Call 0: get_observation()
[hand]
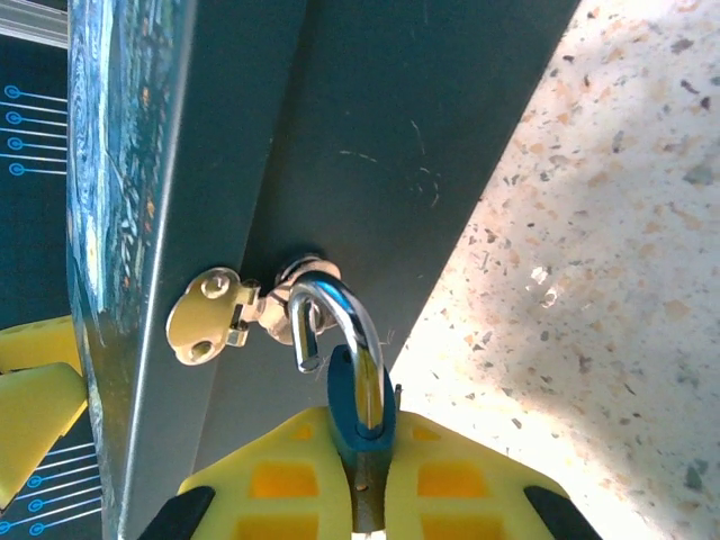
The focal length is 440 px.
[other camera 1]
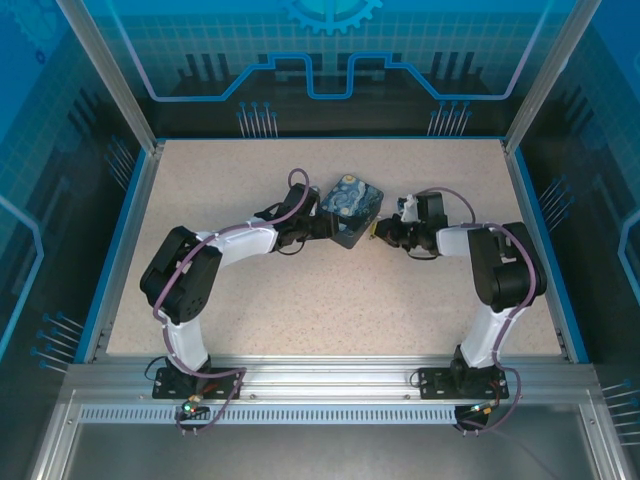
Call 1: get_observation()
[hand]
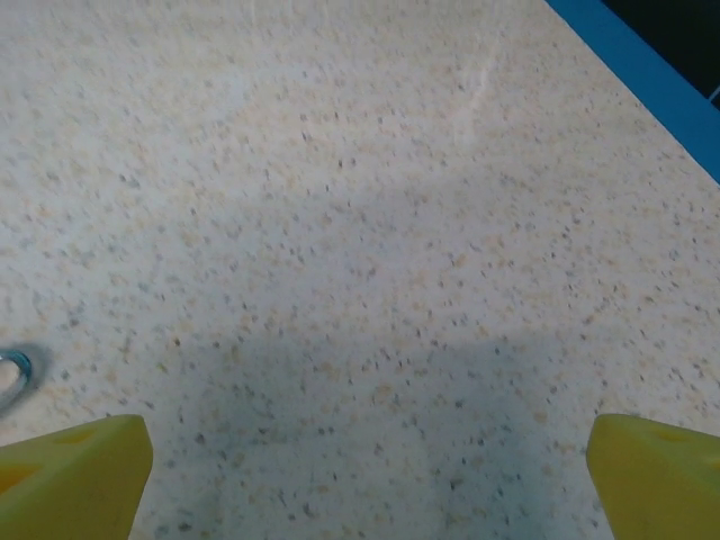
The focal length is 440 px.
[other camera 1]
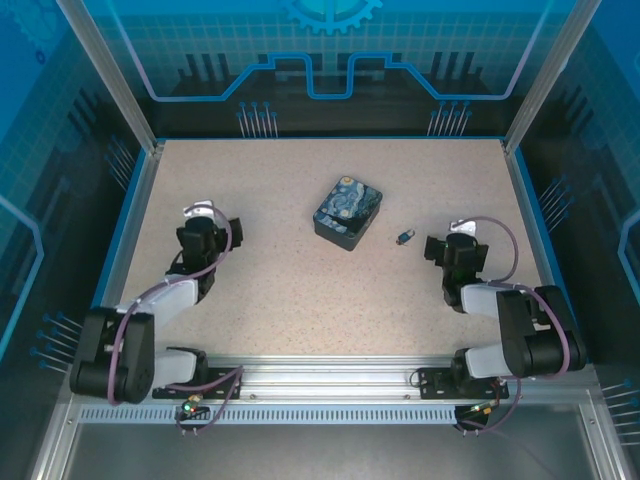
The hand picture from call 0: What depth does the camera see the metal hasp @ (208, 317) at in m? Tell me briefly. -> Looks like 0.077 m.
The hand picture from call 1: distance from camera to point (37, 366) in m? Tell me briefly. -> 0.147 m.
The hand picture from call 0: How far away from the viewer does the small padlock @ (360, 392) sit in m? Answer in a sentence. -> The small padlock @ (360, 392) sits about 0.070 m away.
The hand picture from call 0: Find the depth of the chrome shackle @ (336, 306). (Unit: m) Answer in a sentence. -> I'd estimate 0.071 m.
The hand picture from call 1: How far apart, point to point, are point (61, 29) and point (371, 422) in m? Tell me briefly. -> Looks like 0.287 m.
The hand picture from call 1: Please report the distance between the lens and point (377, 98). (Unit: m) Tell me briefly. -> 0.248 m from the camera.
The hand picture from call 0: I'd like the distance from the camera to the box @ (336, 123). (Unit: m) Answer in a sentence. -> The camera is 0.073 m from the box @ (336, 123).
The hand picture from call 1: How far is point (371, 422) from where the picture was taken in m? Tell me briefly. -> 0.147 m from the camera.
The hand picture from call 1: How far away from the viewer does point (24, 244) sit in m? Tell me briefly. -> Looks like 0.173 m.
